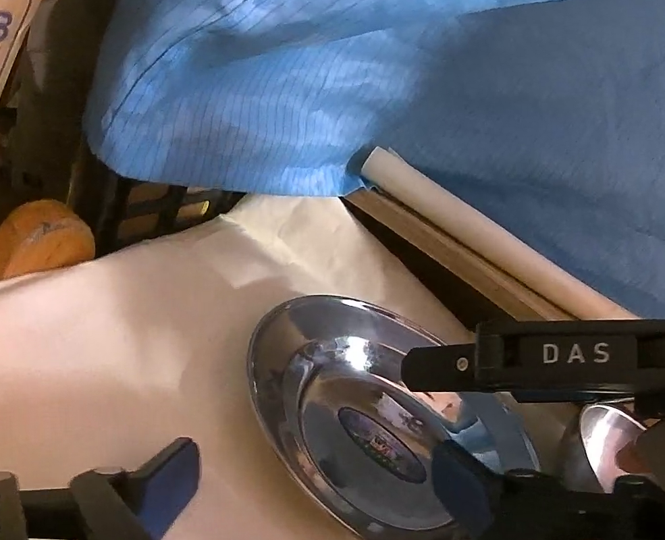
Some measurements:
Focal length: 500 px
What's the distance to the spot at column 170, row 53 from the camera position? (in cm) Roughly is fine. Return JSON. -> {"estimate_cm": 16}
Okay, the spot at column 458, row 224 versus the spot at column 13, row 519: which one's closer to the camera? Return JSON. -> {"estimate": "spot at column 13, row 519"}
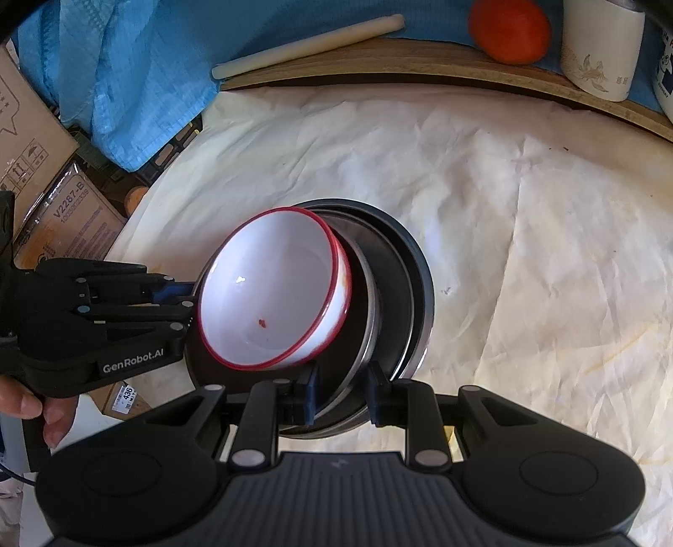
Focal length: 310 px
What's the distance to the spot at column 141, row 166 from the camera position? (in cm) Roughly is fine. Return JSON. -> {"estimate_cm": 31}
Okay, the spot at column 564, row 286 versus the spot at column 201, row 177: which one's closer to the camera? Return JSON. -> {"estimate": "spot at column 564, row 286"}
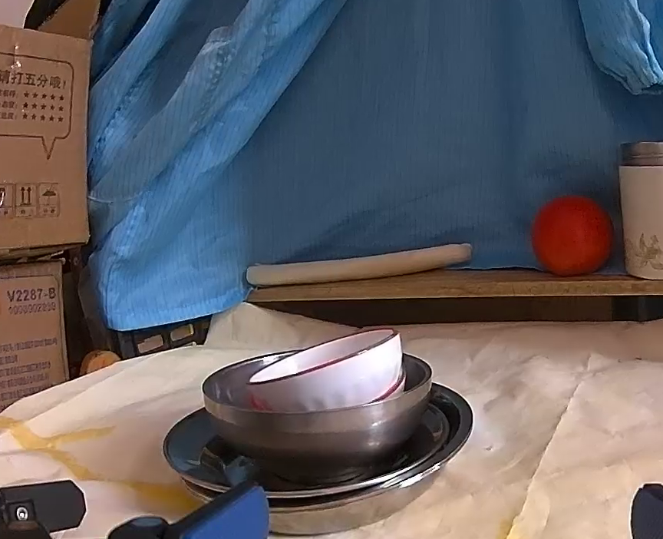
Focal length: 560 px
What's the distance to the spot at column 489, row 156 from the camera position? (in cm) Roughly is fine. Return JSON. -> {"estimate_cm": 54}
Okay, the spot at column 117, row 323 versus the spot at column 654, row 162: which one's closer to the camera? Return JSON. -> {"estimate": "spot at column 654, row 162"}
